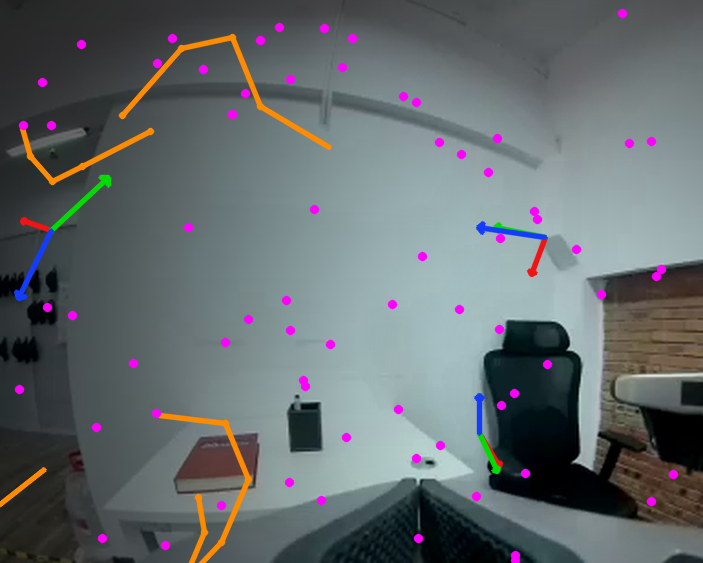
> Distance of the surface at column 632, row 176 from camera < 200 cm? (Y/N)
Y
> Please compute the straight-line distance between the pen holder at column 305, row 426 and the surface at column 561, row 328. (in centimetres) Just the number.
120.7
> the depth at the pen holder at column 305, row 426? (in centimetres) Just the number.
67.0
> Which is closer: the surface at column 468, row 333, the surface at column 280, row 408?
surface at column 280, row 408
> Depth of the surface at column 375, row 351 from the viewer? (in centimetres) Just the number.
107.1
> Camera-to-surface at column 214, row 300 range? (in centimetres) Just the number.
100.3
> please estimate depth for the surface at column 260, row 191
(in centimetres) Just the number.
110.6
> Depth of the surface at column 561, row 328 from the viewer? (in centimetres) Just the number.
106.0
